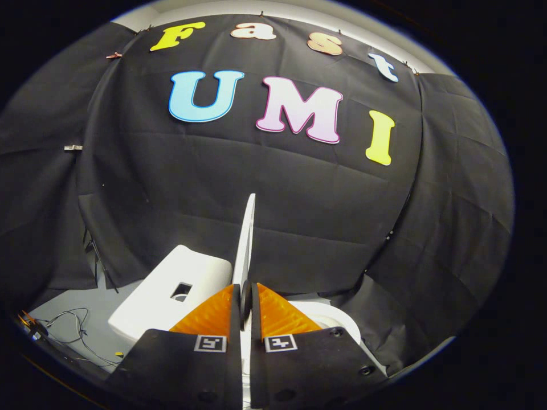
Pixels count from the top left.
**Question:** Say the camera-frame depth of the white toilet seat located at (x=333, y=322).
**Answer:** 525mm

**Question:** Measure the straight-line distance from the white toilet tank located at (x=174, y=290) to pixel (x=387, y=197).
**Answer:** 1043mm

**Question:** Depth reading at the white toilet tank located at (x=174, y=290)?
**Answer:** 355mm

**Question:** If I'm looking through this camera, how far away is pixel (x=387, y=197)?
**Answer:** 857mm

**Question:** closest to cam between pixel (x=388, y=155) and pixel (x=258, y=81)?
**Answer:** pixel (x=258, y=81)

